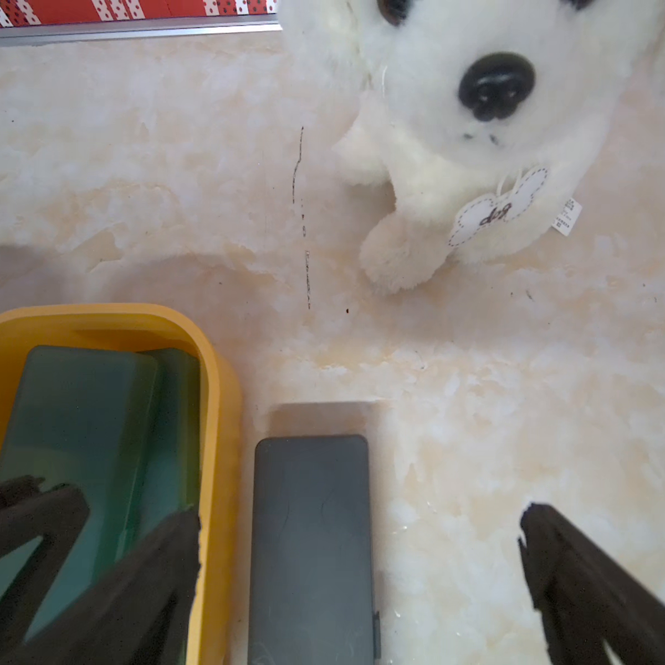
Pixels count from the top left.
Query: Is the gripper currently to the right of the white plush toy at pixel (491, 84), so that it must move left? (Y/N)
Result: N
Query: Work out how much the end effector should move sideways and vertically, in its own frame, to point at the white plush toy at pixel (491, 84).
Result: right: 3.7 cm / up: 9.8 cm
